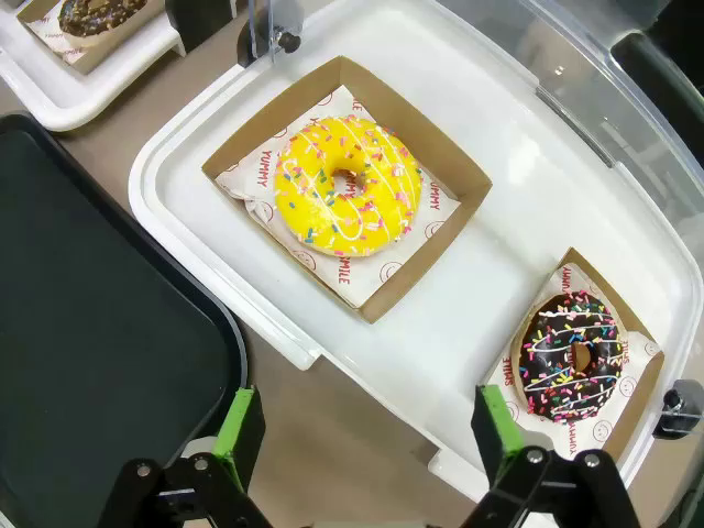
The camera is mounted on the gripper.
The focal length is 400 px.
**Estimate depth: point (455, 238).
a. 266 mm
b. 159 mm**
a

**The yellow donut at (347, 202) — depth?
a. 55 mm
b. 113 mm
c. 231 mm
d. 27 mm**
c

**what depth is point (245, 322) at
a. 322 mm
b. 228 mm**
b

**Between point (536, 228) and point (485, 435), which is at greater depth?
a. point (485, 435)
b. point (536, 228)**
b

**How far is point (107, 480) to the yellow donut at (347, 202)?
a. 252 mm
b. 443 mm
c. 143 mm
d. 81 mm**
a

